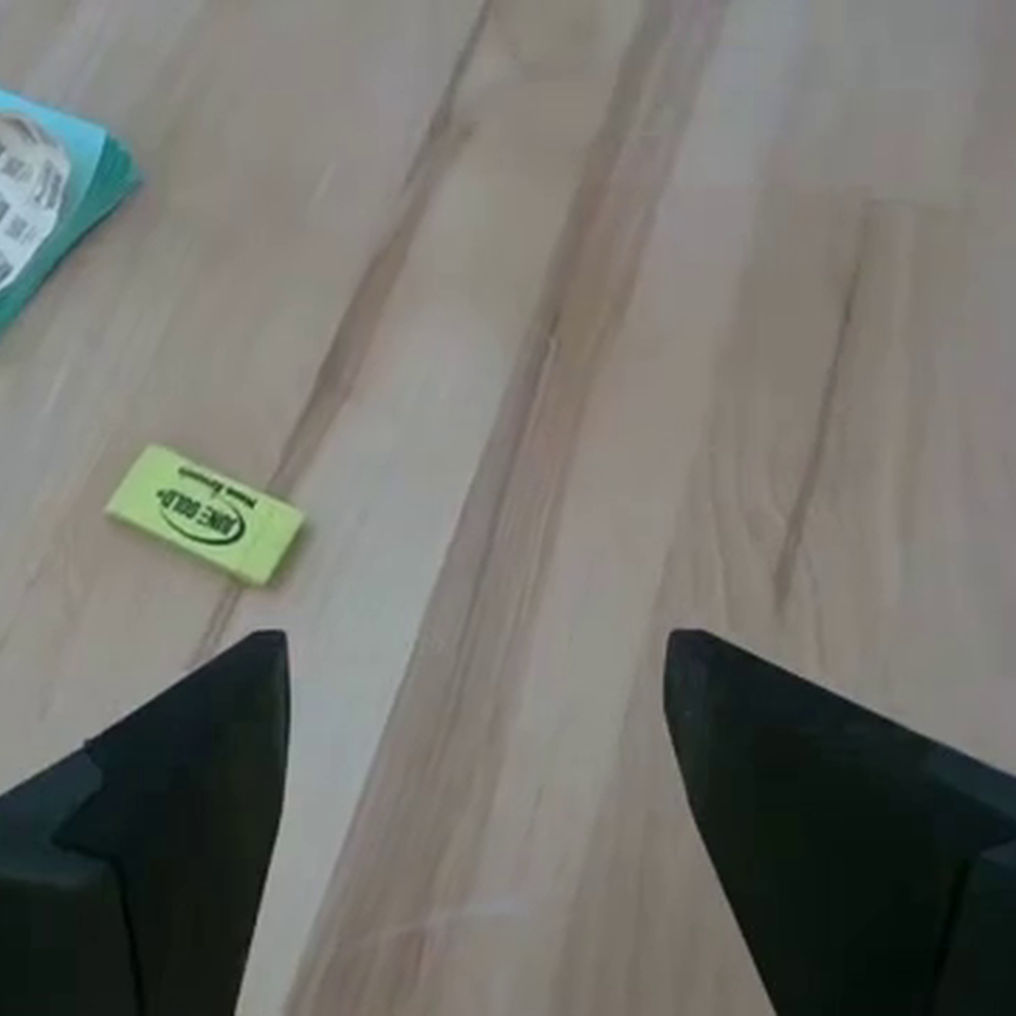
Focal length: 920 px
the small yellow eraser @ (x=182, y=503) width = 1.9 cm
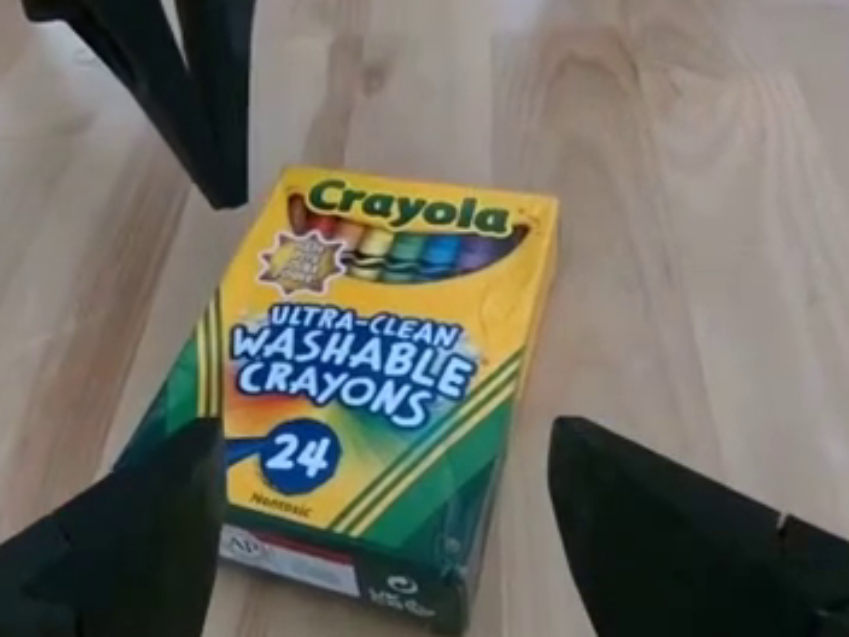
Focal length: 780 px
the crayon box @ (x=350, y=358) width = 7.2 cm
